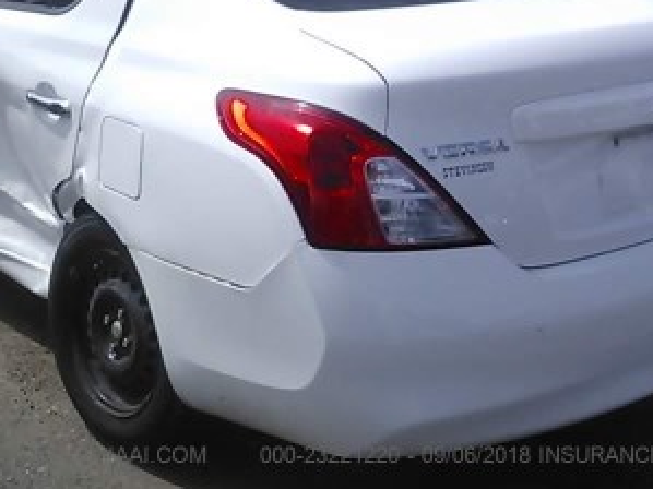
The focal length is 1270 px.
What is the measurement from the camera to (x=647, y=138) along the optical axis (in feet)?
10.2

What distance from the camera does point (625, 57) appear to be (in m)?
3.08

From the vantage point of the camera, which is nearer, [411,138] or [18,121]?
[411,138]

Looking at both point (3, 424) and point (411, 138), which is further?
point (3, 424)

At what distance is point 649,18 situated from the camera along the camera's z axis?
10.7 ft

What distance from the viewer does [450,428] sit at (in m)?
2.90

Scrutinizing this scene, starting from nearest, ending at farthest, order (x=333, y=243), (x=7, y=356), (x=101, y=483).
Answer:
(x=333, y=243) < (x=101, y=483) < (x=7, y=356)

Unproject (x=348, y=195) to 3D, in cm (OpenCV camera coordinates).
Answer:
(5, -11, 278)

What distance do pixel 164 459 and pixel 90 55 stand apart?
46.0 inches

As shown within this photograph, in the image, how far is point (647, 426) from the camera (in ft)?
12.8

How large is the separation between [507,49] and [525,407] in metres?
0.82

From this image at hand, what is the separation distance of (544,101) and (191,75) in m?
0.86

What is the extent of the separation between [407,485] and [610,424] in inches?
28.1

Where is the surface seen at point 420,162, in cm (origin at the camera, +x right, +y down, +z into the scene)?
(20, -18, 280)

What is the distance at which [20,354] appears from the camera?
14.4 feet

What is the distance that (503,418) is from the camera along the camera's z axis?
293 cm

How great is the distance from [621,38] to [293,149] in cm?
89

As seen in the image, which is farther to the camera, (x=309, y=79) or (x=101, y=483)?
(x=101, y=483)

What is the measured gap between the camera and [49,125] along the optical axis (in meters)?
3.65

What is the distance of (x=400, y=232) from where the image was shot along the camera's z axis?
9.17 feet

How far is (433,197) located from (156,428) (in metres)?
1.14

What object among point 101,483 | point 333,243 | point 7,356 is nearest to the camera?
point 333,243

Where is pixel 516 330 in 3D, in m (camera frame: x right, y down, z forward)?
(0.42, 0.19, 2.85)
